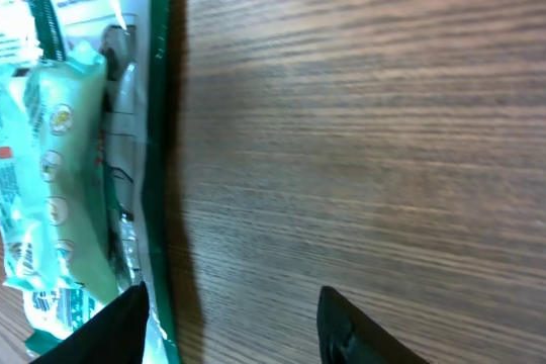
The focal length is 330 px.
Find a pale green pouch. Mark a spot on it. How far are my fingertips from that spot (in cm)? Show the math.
Where the fingertips would meet: pixel (231, 301), depth ≈ 9.5 cm
Pale green pouch: pixel (36, 110), depth ≈ 13.2 cm
Forward = object depth - fingertip depth = 13.2 - 9.5 = 3.7 cm
Right of the fingertips ≈ -7.9 cm
Down from the fingertips ≈ -6.3 cm
Total distance = sqrt(forward^2 + right^2 + down^2) = sqrt(3.7^2 + (-7.9)^2 + (-6.3)^2) = 10.8 cm
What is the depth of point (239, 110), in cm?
12.8
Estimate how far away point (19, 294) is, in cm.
28.0
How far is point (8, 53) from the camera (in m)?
0.17
